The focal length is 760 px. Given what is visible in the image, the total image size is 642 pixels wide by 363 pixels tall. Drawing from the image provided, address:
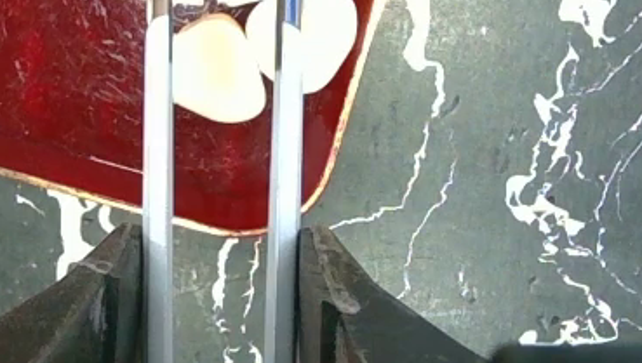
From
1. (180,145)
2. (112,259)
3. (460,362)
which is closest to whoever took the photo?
(460,362)

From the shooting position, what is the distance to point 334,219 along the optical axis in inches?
10.33

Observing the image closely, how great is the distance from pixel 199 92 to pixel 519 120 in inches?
4.27

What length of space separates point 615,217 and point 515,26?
0.08 meters

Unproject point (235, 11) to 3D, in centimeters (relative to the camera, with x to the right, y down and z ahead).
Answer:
(-2.7, -5.2, 22.9)

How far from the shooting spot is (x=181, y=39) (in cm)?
22.5

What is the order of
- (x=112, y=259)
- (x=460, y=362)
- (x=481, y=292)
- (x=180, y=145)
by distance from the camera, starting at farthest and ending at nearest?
(x=481, y=292) > (x=180, y=145) > (x=112, y=259) > (x=460, y=362)

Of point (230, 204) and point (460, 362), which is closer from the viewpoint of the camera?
point (460, 362)

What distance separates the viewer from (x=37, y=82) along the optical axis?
0.794ft

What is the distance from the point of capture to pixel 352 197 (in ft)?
0.86

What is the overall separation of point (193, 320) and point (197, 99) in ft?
0.27

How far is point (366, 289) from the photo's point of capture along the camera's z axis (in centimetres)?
10.9

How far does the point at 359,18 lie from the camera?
0.23m

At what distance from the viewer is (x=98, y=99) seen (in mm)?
245

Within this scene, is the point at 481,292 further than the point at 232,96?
Yes

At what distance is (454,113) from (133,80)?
0.355 feet

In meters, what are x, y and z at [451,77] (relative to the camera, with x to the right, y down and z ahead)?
(0.043, -0.035, 0.255)

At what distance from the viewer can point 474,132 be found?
259mm

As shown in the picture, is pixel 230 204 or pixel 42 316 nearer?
pixel 42 316

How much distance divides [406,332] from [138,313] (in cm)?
5.8

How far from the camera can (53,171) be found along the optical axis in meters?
0.23

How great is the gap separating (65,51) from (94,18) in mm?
15

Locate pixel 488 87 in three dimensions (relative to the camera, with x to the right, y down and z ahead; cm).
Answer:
(5.5, -3.2, 25.6)
